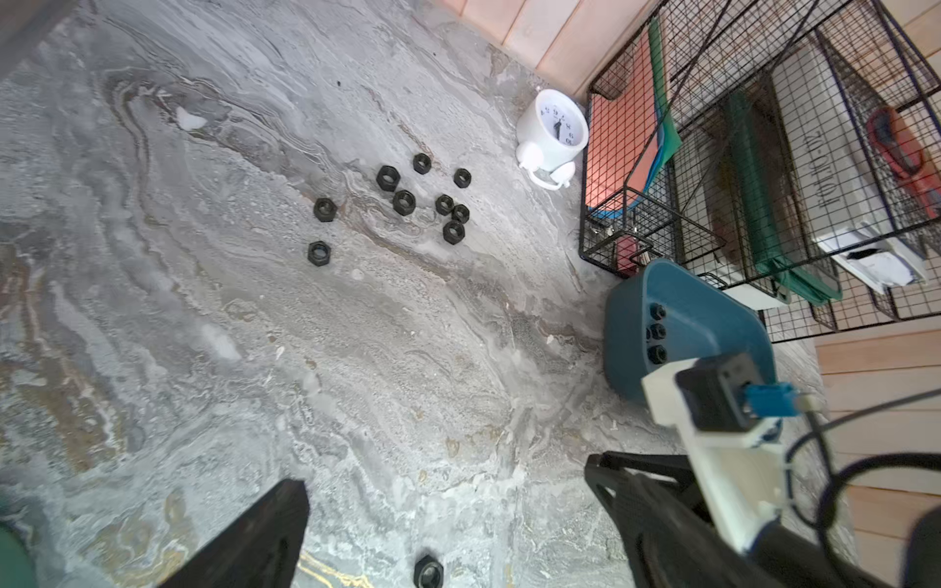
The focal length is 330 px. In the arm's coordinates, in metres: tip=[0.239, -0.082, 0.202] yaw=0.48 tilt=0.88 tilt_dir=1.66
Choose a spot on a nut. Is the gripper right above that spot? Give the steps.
Nut: at (387, 178)
Spot straight below the gripper: (361, 445)
Error right in the picture: about 0.004 m
Error up in the picture: about 0.233 m
Picture right, in the arm's axes = (cos(yaw), sin(yaw)) = (cos(0.48), sin(0.48)) = (0.887, 0.462)
Picture up, in the arm's axes = (-sin(yaw), cos(yaw)) = (-0.462, 0.887)
Move = error right * picture right + error up * picture up = 0.004 * (0.887, 0.462) + 0.233 * (-0.462, 0.887) = (-0.104, 0.209) m
Target = tip + move = (0.239, -0.082) + (-0.104, 0.209) = (0.135, 0.127) m
Length of the move = sqrt((-0.104)^2 + 0.209^2) = 0.233 m
Lined up (within 0.02 m)? 0.233 >= 0.02, so no
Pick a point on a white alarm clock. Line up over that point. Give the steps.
White alarm clock: at (550, 125)
Spot straight below the gripper: (361, 445)
Error right in the picture: about 0.200 m
Error up in the picture: about 0.349 m
Picture right, in the arm's axes = (cos(yaw), sin(yaw)) = (cos(0.48), sin(0.48)) = (0.887, 0.462)
Picture up, in the arm's axes = (-sin(yaw), cos(yaw)) = (-0.462, 0.887)
Move = error right * picture right + error up * picture up = 0.200 * (0.887, 0.462) + 0.349 * (-0.462, 0.887) = (0.016, 0.402) m
Target = tip + move = (0.239, -0.082) + (0.016, 0.402) = (0.255, 0.320) m
Length of the move = sqrt(0.016^2 + 0.402^2) = 0.402 m
Lined up before moving (within 0.02 m)? 0.402 >= 0.02, so no
